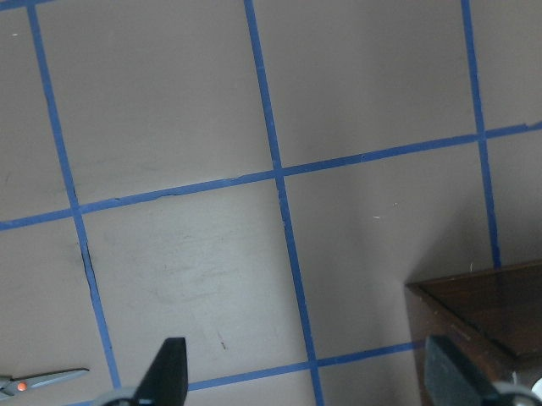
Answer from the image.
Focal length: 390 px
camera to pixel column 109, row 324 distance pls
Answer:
About 0.471 m.
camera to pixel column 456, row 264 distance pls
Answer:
About 0.468 m.
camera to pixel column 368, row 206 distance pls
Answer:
About 0.462 m.
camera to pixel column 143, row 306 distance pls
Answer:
About 0.470 m.
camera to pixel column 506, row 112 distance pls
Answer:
About 0.453 m.
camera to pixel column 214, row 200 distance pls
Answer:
About 0.459 m.
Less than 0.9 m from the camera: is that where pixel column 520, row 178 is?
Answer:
Yes.
